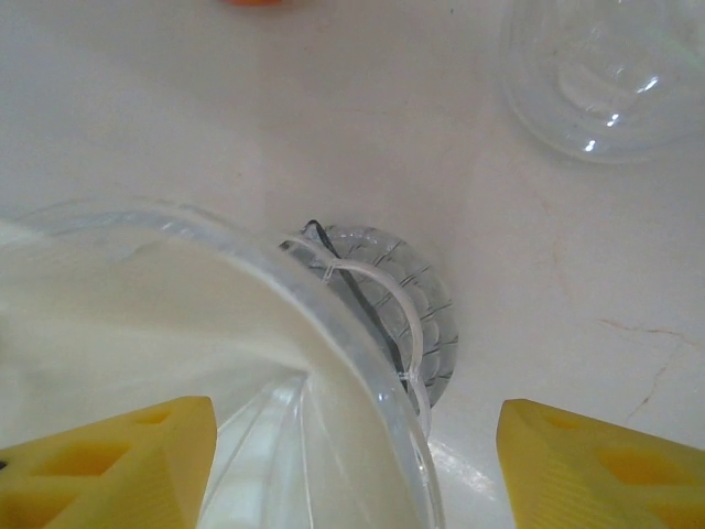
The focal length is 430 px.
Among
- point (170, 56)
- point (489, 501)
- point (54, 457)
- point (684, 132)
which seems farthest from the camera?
point (170, 56)

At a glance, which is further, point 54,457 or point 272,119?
point 272,119

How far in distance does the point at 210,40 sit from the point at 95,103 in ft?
0.279

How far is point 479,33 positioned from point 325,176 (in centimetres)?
10.5

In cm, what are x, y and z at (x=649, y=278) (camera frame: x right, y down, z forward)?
(14.3, 0.7, 20.5)

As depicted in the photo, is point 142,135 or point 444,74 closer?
point 444,74

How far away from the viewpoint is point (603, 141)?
0.204m

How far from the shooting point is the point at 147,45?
0.254 meters

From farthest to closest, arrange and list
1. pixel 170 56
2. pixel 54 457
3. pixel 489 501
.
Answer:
pixel 170 56 > pixel 489 501 > pixel 54 457

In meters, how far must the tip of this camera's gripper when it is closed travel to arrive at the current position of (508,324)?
0.150

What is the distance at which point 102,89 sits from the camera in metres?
0.263

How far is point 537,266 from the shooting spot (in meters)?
0.216

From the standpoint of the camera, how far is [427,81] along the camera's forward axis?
0.221m

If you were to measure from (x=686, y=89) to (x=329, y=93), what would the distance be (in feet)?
0.554

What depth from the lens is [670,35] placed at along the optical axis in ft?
0.640

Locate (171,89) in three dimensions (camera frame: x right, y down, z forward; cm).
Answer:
(-10.5, -10.3, 25.3)

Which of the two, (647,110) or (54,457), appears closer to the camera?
(54,457)

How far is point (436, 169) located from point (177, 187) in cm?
15.1

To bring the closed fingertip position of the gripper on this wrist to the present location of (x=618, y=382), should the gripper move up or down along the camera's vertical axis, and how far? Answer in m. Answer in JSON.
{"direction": "down", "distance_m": 0.025}

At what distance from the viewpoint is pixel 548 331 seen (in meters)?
0.217

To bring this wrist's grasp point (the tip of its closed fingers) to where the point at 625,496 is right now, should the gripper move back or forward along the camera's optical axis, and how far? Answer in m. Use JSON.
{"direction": "back", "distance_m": 0.037}

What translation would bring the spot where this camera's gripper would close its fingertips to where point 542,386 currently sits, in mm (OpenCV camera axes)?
(96, 28, 125)

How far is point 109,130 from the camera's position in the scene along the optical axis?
264 mm

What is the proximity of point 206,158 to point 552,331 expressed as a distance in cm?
21.1

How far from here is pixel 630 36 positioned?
0.650ft

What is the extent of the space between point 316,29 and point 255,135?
0.065 metres

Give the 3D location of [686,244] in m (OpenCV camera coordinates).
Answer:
(0.157, -0.010, 0.200)
